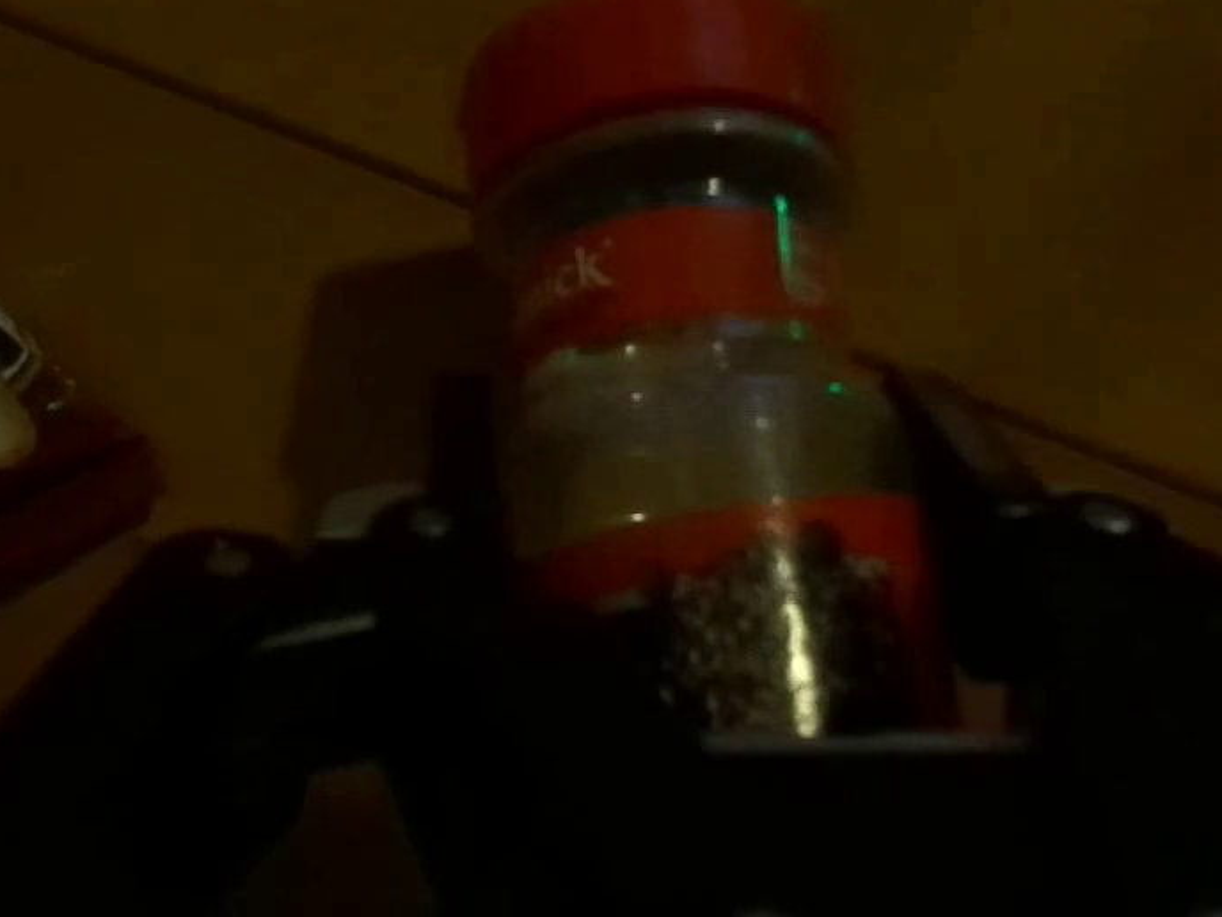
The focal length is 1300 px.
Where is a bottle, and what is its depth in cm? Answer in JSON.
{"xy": [702, 448], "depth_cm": 13.5}
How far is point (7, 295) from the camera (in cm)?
23.0
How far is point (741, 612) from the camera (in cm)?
12.7
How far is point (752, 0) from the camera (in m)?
0.16
